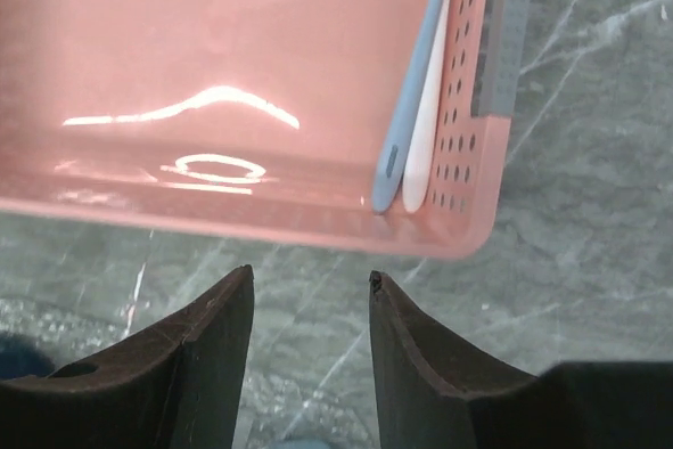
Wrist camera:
In which lateral direction, left or right, does the toothbrush at [391, 164] sit relative to the gripper? Reply in plain English. -> Right, that's it.
In which lateral direction, left or right, does the pink basket at [149, 87] sit relative to the gripper? Reply in plain English. -> Left, that's it.
Compute the distance along the gripper's forward axis from the finger tips to the toothbrush at [391, 164]. Reply in plain English. -> Something like 128 millimeters.
How far forward along the tool axis does the pink basket at [149, 87] sit relative to the gripper's fingertips? Reply in plain English. -> About 163 millimeters.
